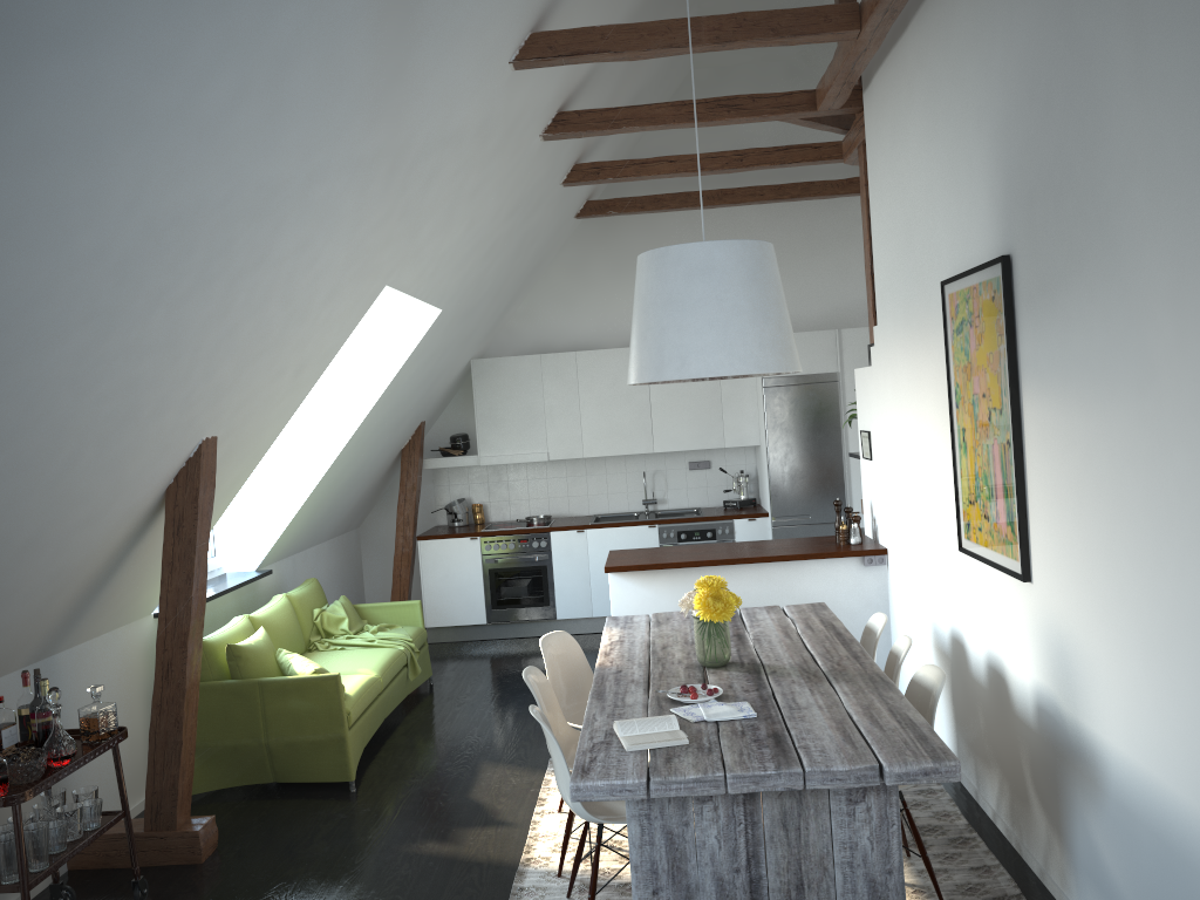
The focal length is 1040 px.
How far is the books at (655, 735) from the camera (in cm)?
340.6
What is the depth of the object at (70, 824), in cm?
390.2
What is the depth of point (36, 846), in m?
3.60
